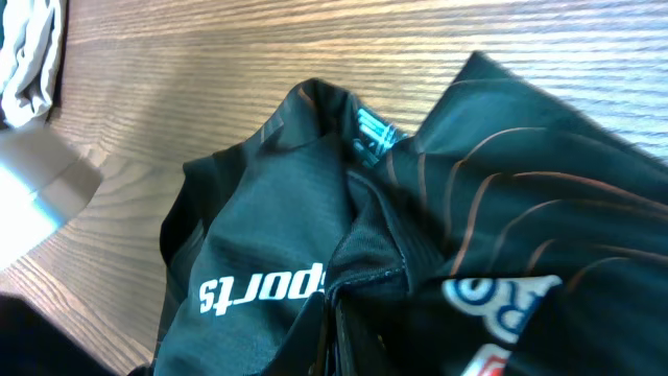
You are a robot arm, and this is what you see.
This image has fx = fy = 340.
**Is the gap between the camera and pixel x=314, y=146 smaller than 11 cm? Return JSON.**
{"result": false}

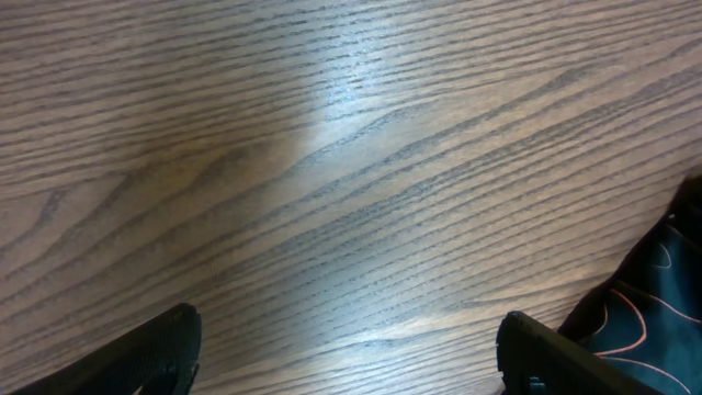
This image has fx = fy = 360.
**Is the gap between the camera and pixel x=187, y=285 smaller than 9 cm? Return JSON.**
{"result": false}

